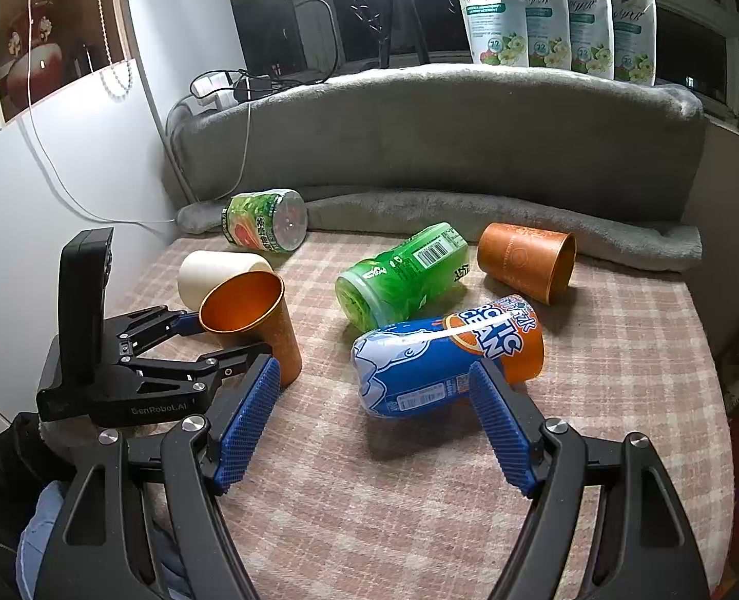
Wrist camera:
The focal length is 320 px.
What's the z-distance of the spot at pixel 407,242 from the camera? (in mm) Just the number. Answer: 288
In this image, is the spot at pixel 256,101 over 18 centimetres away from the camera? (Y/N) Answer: Y
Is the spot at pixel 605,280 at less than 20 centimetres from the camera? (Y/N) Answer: N
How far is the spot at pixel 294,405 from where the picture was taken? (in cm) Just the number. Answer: 24.9
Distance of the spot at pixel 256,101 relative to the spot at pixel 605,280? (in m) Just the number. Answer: 0.520
